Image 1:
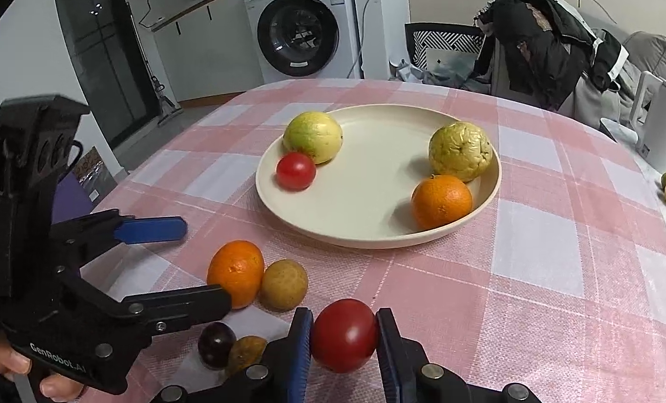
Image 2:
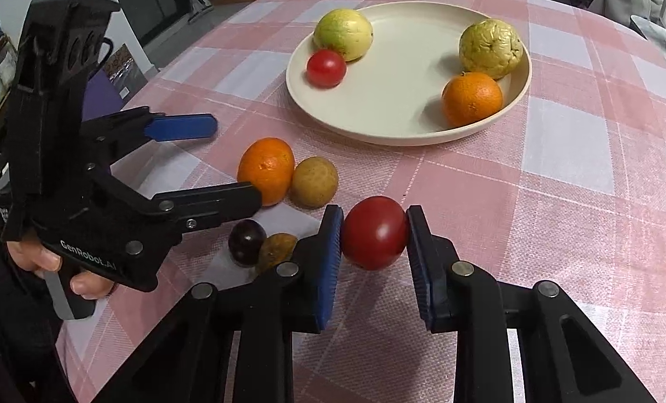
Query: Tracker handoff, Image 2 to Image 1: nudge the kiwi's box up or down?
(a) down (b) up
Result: (a) down
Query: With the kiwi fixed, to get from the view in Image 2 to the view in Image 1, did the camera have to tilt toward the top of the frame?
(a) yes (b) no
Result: (a) yes
